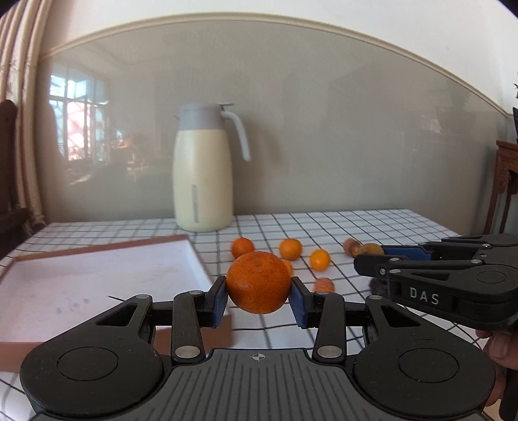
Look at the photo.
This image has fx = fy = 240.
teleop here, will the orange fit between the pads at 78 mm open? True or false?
true
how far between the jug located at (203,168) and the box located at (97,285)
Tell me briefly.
~300 mm
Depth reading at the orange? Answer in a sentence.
That's 128 mm.
